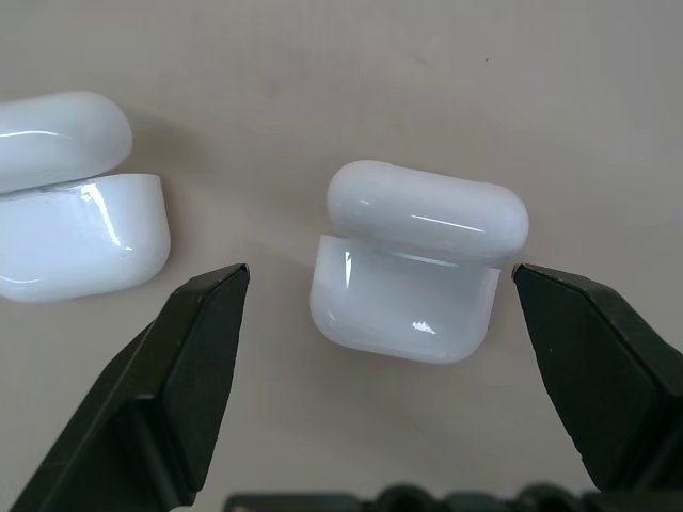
| range to the glossy white rounded earbud case at pixel column 411, row 262 | 11.2 cm |
| the spot at pixel column 184, row 298 distance to camera | 7.5 cm |
| the spot at pixel column 232, row 237–the glossy white rounded earbud case at pixel column 411, row 262 distance | 5.2 cm |
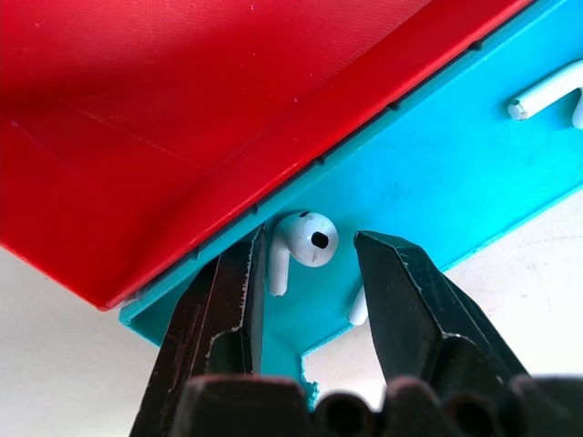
| range to the earbud at pixel column 306, row 240 | 9.7 cm |
| the spot at pixel column 111, row 172 distance to camera | 9.0 cm |
| the earbud at pixel column 306, row 240–the spot at pixel column 325, row 281 distance | 2.4 cm |
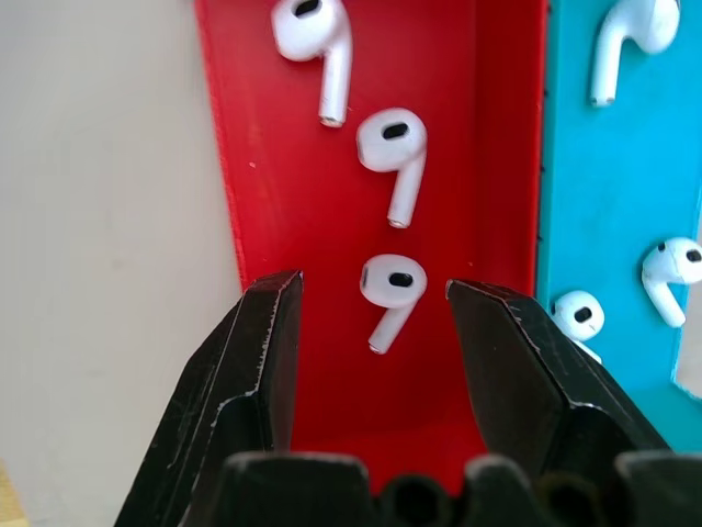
| range to the spot at pixel column 522, row 343 | 7.0 cm |
| the tray at pixel column 275, row 165 distance to camera | 11.5 cm |
| the tray at pixel column 275, row 165–the spot at pixel column 174, row 410 distance | 7.2 cm |
